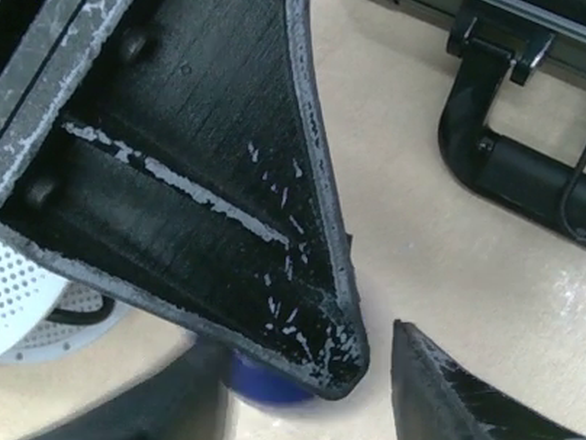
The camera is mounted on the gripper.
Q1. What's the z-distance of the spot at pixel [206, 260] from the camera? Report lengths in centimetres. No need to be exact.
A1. Depth: 12 cm.

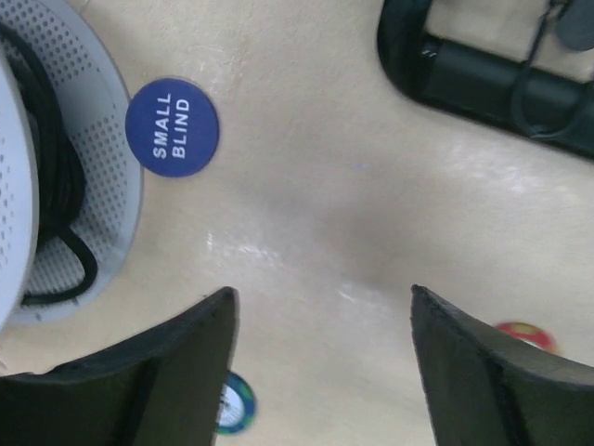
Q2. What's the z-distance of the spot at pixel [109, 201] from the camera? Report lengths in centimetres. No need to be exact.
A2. Depth: 22 cm.

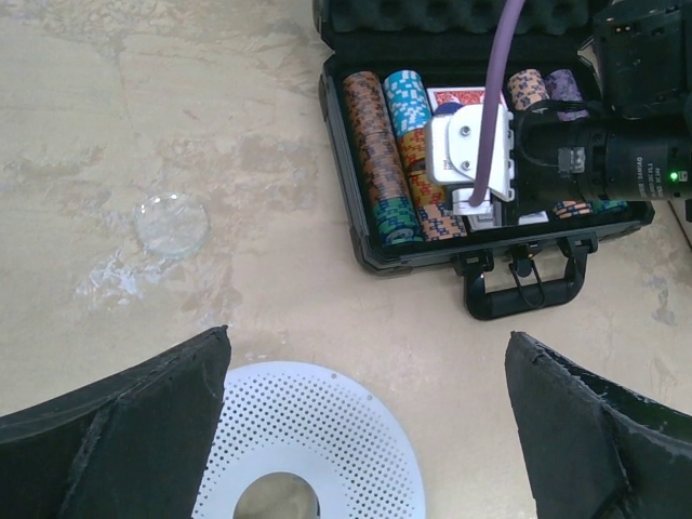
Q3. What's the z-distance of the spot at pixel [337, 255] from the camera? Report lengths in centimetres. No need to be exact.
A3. Depth: 43 cm.

